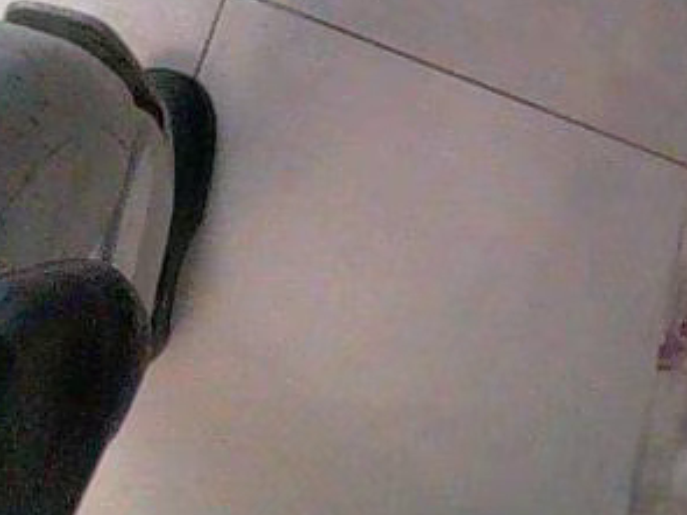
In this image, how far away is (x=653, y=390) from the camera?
0.627 m

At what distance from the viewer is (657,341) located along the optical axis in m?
0.621

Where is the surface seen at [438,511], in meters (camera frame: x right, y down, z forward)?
(0.064, 0.169, 0.635)

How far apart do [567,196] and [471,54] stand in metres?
0.112

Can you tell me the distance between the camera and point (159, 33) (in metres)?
0.578

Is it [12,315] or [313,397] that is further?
[313,397]

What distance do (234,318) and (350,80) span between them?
169 mm

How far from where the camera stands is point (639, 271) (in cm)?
61.3

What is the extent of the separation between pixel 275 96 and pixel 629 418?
1.043ft

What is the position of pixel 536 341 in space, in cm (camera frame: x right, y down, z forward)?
(12.8, 5.4, 61.8)

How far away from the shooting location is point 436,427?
625 mm

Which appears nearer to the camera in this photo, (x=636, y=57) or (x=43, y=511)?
(x=43, y=511)

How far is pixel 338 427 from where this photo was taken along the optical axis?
62.2 centimetres

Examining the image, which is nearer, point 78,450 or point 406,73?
point 78,450

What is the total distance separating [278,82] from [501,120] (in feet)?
0.474

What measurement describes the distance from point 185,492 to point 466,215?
0.258m

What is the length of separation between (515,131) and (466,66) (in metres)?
0.053

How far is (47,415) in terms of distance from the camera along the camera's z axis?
0.276 feet

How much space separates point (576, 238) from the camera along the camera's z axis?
23.93 inches

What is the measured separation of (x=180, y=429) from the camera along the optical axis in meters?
0.619

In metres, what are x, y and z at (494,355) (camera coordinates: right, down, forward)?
(0.100, 0.063, 0.618)
